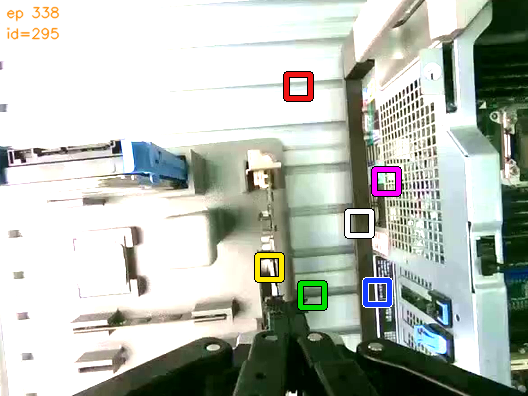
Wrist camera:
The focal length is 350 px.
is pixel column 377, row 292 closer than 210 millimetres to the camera no
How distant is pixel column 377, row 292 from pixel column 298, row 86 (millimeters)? 203 millimetres
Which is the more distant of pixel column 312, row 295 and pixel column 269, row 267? pixel column 312, row 295
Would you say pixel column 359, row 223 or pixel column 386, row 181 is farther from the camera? pixel column 359, row 223
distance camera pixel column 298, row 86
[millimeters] 331 millimetres
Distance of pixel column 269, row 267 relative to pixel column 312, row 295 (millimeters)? 97 millimetres
